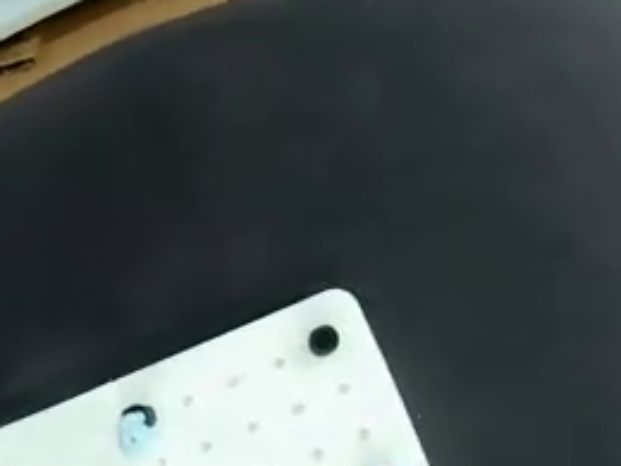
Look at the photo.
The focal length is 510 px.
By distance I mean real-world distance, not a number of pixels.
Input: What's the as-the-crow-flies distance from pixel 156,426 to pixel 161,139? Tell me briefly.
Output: Straight line: 5.4 inches.
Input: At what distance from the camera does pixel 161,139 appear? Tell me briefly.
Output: Its depth is about 9.5 inches.
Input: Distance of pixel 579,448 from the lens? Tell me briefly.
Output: About 7.5 inches from the camera.
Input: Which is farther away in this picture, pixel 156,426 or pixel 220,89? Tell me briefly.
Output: Pixel 220,89 lies farther out.
